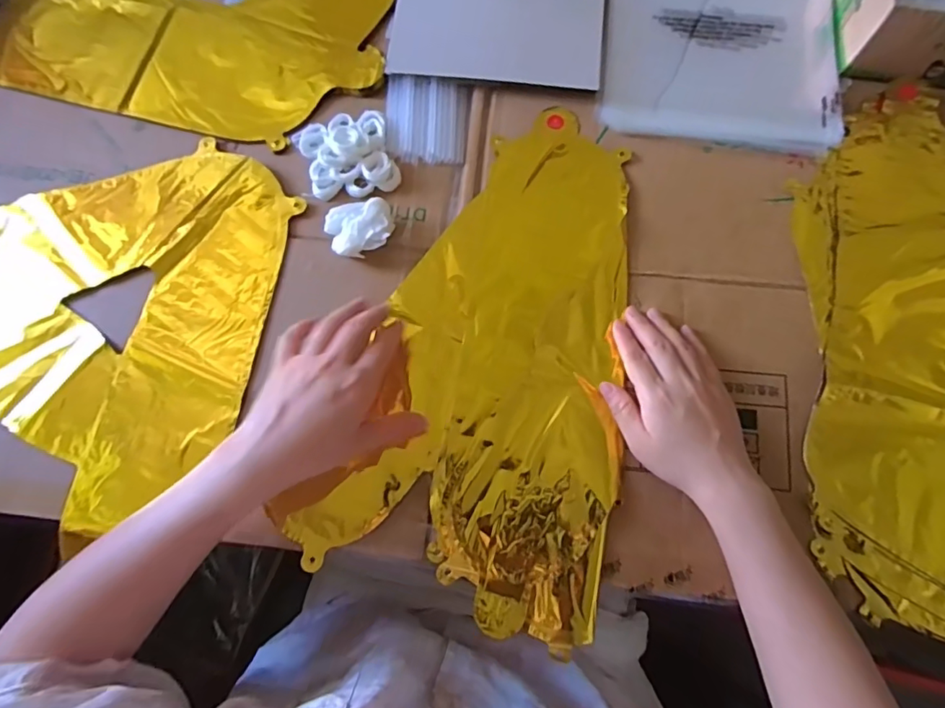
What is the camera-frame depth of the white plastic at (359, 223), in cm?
44.4
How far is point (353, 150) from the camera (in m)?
0.452
